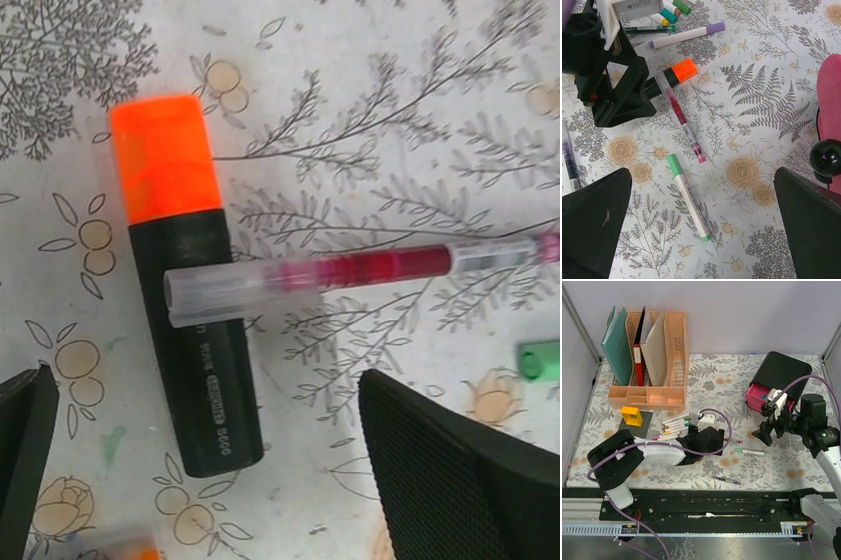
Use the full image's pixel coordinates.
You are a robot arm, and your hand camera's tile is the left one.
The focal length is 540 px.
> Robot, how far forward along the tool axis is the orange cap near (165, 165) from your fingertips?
0.041 m
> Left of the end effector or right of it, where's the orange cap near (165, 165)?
Left
